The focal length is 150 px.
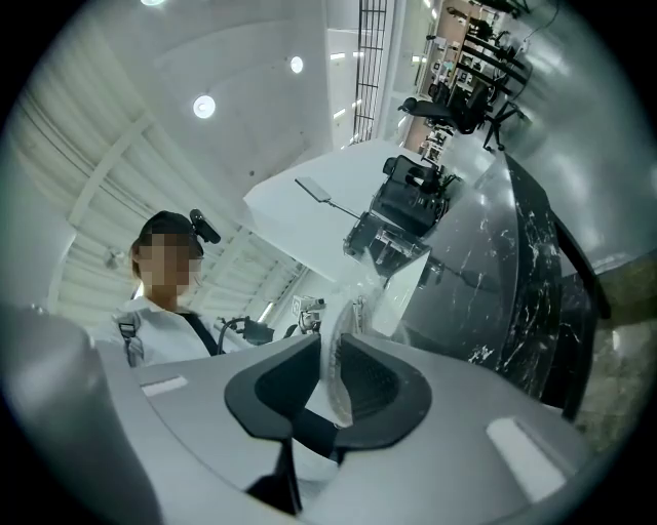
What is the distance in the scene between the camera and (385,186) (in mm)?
2046

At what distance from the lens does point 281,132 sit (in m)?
4.818

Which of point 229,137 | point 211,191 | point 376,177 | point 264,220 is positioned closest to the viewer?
point 211,191

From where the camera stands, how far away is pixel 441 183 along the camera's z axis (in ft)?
7.331

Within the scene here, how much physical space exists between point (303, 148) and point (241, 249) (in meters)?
6.331

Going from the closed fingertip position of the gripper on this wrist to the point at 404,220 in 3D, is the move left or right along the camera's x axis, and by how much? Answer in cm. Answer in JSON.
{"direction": "right", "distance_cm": 100.3}

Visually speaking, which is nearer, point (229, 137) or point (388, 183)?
point (388, 183)

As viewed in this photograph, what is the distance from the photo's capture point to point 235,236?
7.324ft

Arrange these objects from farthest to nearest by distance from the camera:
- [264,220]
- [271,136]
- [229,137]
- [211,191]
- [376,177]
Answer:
[271,136] > [229,137] > [376,177] > [264,220] > [211,191]

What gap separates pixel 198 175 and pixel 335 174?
238.5 centimetres

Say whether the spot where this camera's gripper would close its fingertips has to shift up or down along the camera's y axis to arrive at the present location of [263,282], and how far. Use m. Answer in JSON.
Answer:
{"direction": "down", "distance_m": 0.470}

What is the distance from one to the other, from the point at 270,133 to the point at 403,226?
582.7cm

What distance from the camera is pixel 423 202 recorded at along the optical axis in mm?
1891

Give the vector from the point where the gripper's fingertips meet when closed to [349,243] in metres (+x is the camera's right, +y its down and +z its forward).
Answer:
(0.207, -0.248, 1.636)

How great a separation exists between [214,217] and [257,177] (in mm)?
4577

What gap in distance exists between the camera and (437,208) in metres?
1.829

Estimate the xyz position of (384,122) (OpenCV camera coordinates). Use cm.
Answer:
(182.6, -481.5, 418.5)

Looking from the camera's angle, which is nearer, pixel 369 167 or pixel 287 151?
pixel 369 167

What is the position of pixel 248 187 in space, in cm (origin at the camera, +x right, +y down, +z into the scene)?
(-314.6, -279.7, 516.5)

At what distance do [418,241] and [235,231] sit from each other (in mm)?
2472

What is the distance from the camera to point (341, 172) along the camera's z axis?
2879mm

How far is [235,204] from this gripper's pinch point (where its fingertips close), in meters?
2.055

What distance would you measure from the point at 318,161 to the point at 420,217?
2679 millimetres

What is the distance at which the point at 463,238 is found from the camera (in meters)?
0.260

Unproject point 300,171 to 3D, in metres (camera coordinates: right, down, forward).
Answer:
(-0.695, -1.959, 3.107)

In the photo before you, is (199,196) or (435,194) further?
(435,194)

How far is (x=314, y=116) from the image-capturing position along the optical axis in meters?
5.113
